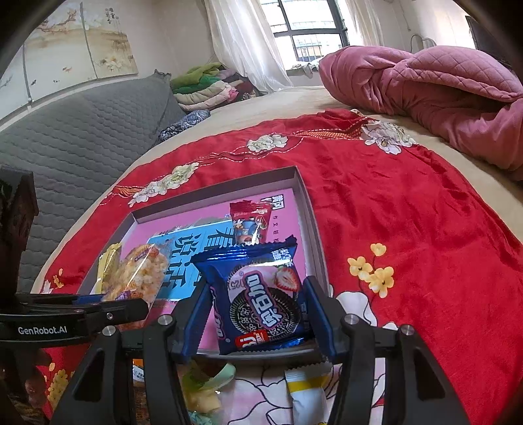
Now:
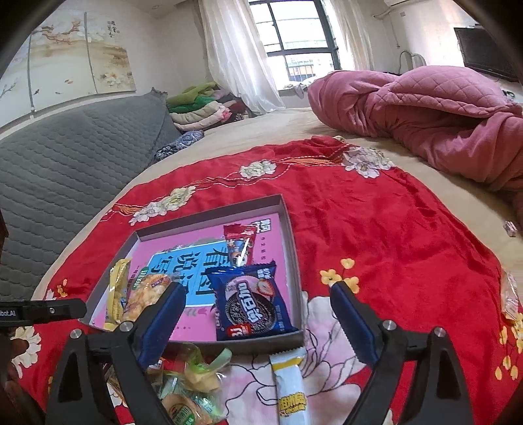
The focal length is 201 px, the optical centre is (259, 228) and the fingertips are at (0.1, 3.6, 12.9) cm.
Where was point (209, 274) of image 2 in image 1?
[205, 261]
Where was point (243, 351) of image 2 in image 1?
[251, 363]
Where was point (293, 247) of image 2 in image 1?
[313, 228]
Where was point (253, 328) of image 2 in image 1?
[271, 334]
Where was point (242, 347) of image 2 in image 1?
[249, 360]
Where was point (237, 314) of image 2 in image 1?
[247, 319]
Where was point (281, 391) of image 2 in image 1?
[298, 418]
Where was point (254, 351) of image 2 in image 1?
[265, 364]
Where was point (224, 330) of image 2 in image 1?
[229, 341]
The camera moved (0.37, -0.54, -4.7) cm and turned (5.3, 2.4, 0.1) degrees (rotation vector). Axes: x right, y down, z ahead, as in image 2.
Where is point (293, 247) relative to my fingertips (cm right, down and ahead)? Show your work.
Same point in image 1: (313, 228)
Lens distortion: too large to triangulate
Estimated depth ~ 21.1 cm
Right of the camera = (x - centre x) * depth / focal length = (293 - 259) * 21.1 / 201 = 3.6 cm
Down from the camera = (y - centre y) * depth / focal length = (247 - 228) * 21.1 / 201 = 2.0 cm
Offset = (right, down, depth) - fingertips = (3.6, 2.0, 21.1) - (0.1, 3.6, 12.9) = (3.5, -1.6, 8.2) cm
Is that point where the fingertips would close? no
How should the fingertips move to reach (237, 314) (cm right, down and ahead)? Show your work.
Same point in image 1: (247, 319)
Lens distortion: small
Corrected for the turn = (247, 319) rotated by (-5.3, -2.4, -0.1) degrees = (238, 343)
Shift in y = 343 - 314 = 29 px
Pixels from centre = 343 - 228 = 115 px
Depth = (focal length * move down - pixels from centre * move ahead) / shift = (201 * (-0.54) - 115 * (-4.7)) / 29 = (-108.54 - (-540.5)) / 29 = 431.96 / 29 = 14.9 cm
Right of the camera ~ -1.8 cm
Down from the camera ~ 6.8 cm
Offset = (right, down, depth) - fingertips = (-1.8, 6.8, 14.9) - (0.1, 3.6, 12.9) = (-1.9, 3.2, 2.0) cm
Is that point where the fingertips would close? no
